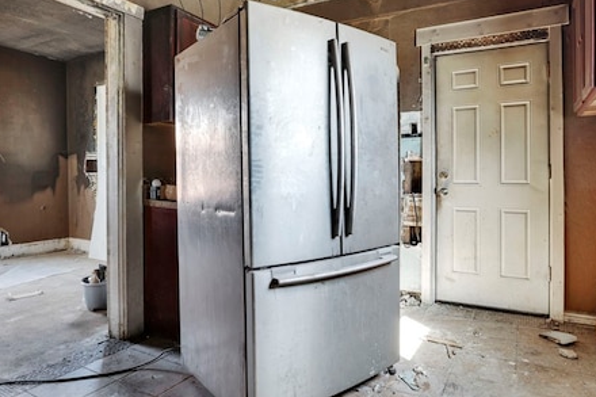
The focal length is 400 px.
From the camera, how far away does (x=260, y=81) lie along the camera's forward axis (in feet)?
5.66

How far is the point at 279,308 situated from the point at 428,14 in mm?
2929

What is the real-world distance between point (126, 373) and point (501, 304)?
2839 millimetres

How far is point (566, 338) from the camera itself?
2.74 metres

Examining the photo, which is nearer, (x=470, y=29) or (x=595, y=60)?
(x=595, y=60)

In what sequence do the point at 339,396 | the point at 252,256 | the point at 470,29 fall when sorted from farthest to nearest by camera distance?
the point at 470,29, the point at 339,396, the point at 252,256

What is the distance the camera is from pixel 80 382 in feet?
7.56

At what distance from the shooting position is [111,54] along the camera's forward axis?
277 cm

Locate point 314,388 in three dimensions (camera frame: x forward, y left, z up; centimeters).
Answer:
(197, -8, -91)

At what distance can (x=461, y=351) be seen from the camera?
262cm

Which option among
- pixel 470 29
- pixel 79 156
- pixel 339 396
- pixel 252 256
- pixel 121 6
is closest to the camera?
pixel 252 256

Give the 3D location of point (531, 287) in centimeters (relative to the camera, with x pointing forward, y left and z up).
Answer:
(319, -186, -70)

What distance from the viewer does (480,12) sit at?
3.21m

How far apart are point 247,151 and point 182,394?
1.39 metres

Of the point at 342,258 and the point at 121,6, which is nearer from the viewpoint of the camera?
the point at 342,258

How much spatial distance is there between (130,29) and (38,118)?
13.6 ft

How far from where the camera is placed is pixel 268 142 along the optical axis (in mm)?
1763

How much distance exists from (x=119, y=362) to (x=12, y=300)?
199 cm

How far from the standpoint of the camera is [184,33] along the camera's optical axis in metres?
2.86

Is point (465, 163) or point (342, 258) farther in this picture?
point (465, 163)

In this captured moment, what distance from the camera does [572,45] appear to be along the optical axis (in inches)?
112

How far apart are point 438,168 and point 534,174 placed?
2.41 feet

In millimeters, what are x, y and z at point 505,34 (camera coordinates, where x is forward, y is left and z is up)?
(3159, -1702, 1346)
